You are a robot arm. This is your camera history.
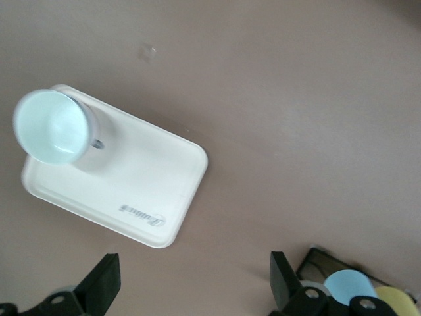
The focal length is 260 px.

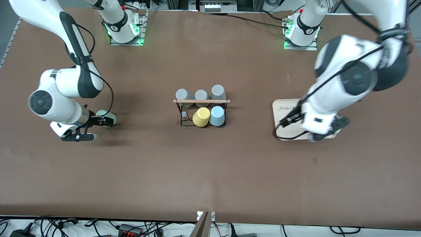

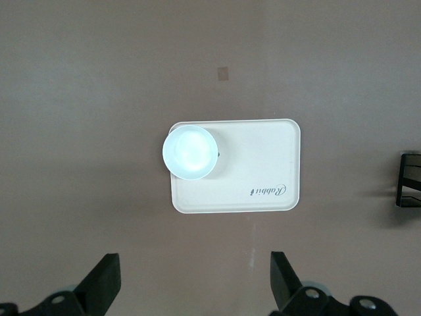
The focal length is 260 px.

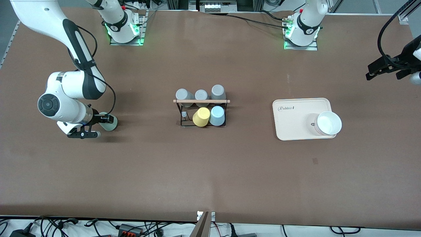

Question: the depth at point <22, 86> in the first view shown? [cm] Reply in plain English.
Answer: 45.3 centimetres, roughly.

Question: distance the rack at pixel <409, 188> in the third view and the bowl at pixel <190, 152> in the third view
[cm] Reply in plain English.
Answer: Just about 53.6 centimetres.

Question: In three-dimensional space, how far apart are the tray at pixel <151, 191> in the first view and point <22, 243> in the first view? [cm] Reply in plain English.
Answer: Around 29.5 centimetres, point to point.

